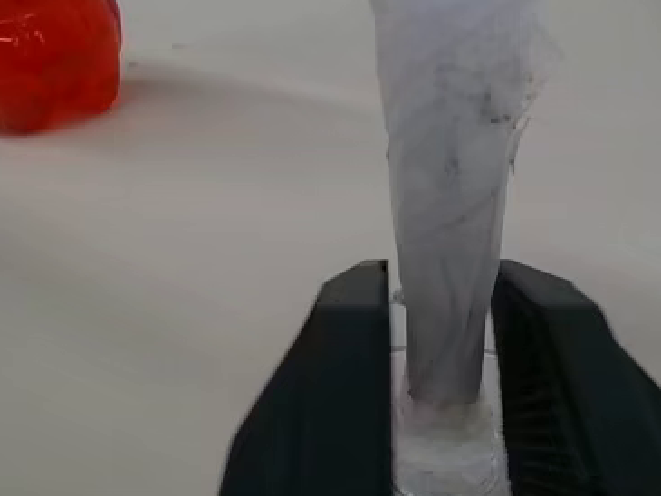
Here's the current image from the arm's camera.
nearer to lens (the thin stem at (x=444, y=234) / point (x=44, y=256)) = thin stem at (x=444, y=234)
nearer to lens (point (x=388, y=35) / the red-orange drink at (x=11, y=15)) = point (x=388, y=35)
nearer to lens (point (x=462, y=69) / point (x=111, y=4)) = point (x=462, y=69)
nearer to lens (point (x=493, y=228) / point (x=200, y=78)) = point (x=493, y=228)
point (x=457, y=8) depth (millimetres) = 67
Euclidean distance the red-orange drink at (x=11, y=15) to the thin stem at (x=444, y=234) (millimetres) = 218
